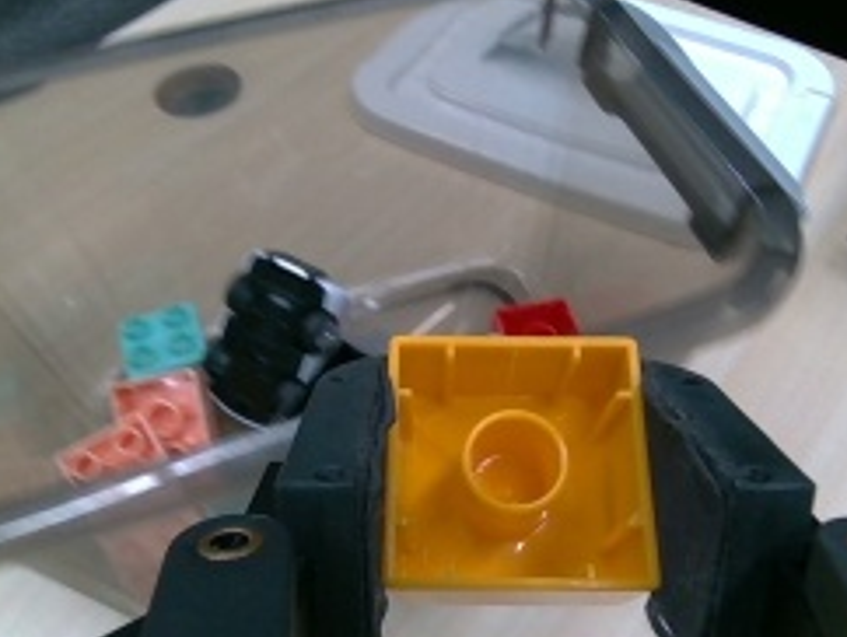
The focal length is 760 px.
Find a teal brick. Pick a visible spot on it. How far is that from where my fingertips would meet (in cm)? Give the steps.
Where the fingertips would meet: at (508, 435), depth: about 11.4 cm
Teal brick: at (159, 337), depth: about 30.7 cm
Ahead = object depth - fingertip depth = 30.7 - 11.4 = 19.3 cm
Right of the fingertips: about -12.5 cm
Down from the fingertips: about -2.7 cm
Straight-line distance = sqrt(ahead^2 + right^2 + down^2) = sqrt(19.3^2 + (-12.5)^2 + (-2.7)^2) = 23.2 cm
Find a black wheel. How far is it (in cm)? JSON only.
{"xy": [271, 327], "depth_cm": 28.6}
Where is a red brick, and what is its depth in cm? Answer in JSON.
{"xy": [537, 316], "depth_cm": 31.3}
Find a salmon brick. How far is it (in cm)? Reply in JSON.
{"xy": [138, 425], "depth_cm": 26.6}
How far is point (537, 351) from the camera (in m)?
0.10
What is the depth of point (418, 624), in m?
0.27
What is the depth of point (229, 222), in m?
0.31
